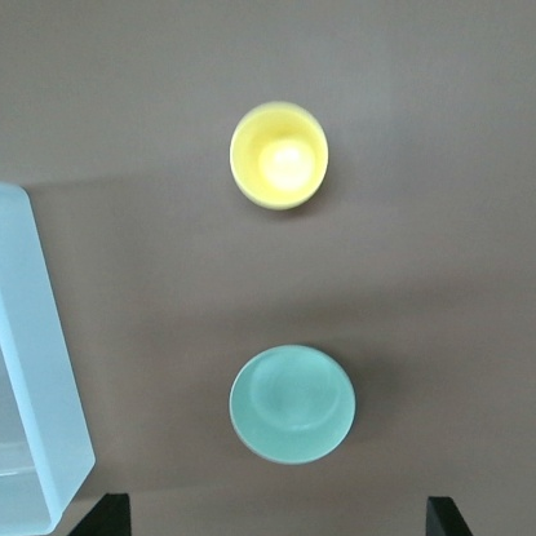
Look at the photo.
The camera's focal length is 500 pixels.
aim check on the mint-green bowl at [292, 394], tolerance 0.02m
no

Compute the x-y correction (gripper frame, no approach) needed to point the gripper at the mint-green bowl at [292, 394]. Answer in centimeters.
left by 1.1 and down by 5.1

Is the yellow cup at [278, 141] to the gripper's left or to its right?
left

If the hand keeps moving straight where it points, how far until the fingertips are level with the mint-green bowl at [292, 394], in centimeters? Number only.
35.4

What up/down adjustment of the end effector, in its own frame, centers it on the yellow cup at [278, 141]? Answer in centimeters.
up by 19.5

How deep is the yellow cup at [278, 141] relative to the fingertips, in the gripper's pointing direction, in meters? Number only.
0.310

